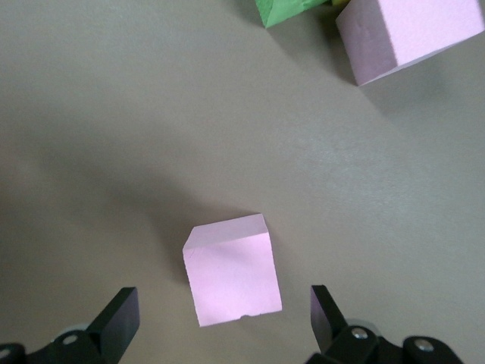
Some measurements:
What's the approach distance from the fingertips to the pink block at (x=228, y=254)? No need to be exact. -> 0.04 m along the approach axis.
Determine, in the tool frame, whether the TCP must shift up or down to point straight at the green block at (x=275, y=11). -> Move the gripper up.
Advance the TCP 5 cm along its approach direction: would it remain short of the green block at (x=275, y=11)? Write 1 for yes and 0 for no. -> 1
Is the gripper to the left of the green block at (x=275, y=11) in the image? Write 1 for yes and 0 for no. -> 1
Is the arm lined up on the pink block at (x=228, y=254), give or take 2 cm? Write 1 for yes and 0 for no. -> 1
